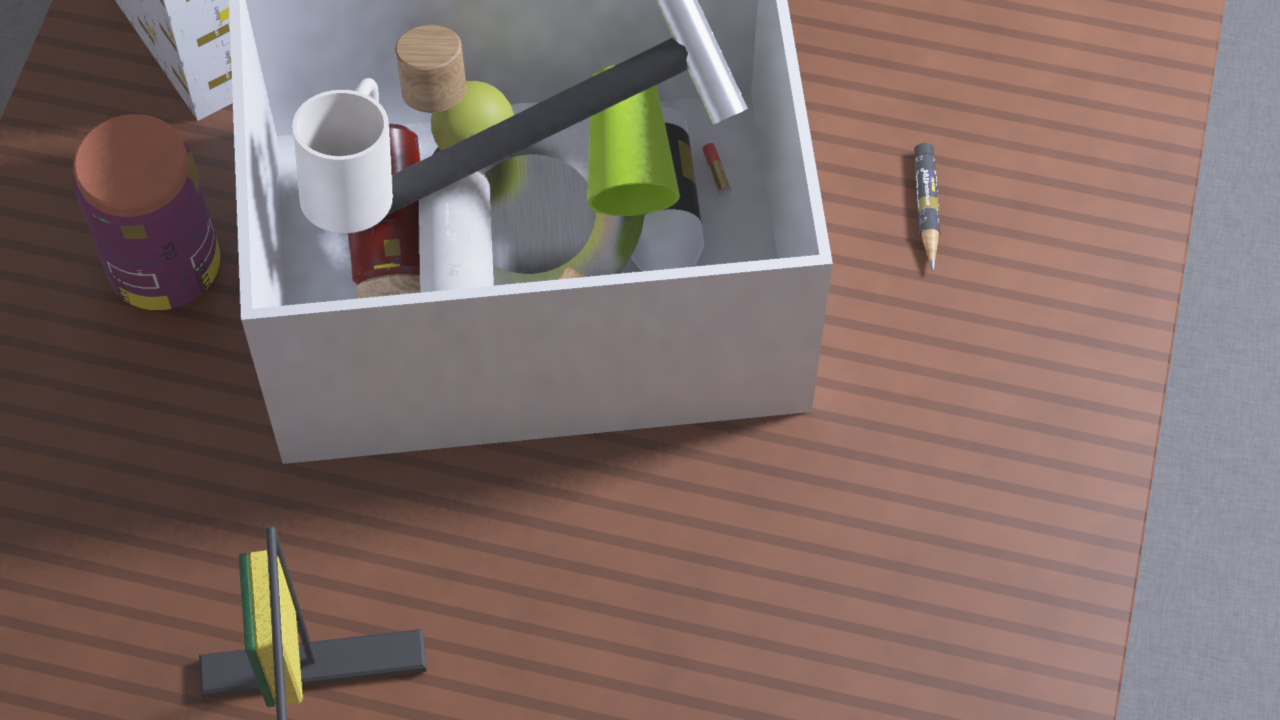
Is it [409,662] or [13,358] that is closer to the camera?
[409,662]

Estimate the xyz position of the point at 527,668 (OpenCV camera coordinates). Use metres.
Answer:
(-0.081, 0.221, 1.755)

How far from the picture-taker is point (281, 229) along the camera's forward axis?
192.7cm

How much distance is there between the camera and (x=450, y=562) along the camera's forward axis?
1794mm

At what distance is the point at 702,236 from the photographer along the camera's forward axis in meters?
1.880

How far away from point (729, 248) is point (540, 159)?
0.163 meters

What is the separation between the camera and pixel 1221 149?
2969 millimetres

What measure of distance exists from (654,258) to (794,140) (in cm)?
17.5

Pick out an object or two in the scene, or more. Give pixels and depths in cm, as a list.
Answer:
- cylinder (431, 68): 179.9 cm
- battery (716, 168): 194.2 cm

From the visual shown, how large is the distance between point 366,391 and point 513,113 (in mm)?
264

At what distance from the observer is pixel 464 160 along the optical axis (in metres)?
1.767

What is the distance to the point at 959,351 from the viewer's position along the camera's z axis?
1879mm

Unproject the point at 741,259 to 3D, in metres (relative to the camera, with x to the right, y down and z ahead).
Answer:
(0.079, -0.079, 1.915)

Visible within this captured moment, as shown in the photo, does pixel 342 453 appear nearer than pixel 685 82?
Yes

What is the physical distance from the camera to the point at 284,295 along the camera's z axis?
189.8 centimetres

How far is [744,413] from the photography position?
72.61 inches

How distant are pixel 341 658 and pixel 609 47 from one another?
522mm
